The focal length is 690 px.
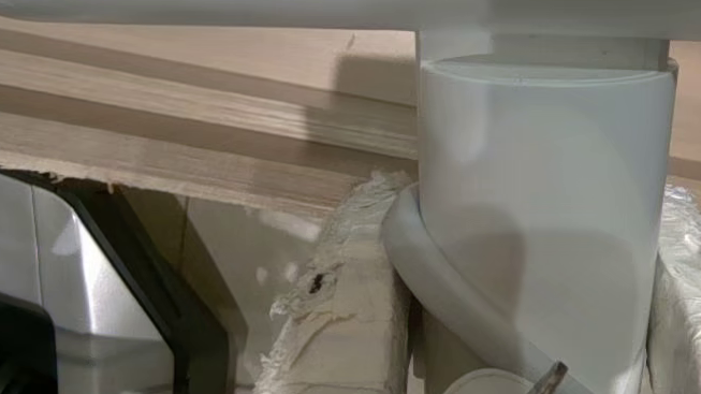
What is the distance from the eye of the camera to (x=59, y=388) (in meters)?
0.56

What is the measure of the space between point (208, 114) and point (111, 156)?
0.08 metres

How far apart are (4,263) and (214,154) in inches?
11.86

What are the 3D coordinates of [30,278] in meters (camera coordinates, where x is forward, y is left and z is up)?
(0.552, 0.232, -0.061)

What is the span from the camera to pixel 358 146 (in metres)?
0.38

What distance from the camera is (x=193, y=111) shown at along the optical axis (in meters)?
0.39

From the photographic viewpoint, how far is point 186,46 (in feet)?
1.60

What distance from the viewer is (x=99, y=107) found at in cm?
38.0

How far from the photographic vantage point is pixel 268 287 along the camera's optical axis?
2.566 feet

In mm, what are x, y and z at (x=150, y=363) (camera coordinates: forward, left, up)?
(574, 155, -132)

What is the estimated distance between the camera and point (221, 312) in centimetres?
79.1

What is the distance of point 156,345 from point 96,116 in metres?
0.27

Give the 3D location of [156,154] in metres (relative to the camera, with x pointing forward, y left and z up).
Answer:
(0.324, 0.083, 0.018)

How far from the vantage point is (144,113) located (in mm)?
383

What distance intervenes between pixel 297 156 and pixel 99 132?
0.290ft

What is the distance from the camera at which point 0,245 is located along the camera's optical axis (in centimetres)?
54.8

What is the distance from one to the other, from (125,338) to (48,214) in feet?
0.35
